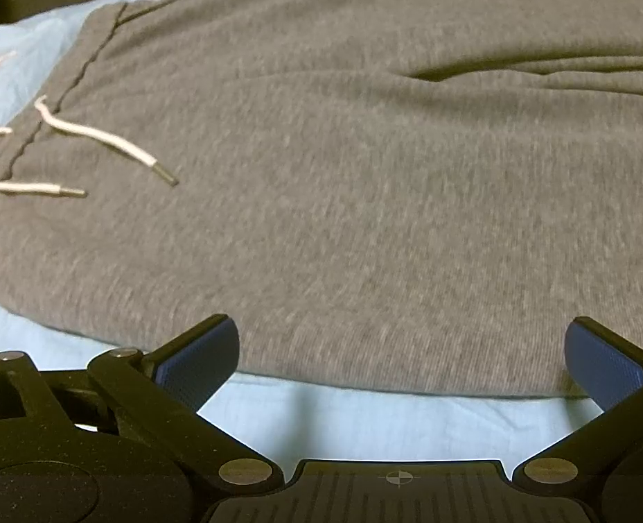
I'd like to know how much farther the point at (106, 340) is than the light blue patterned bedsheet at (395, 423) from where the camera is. 4.2 cm
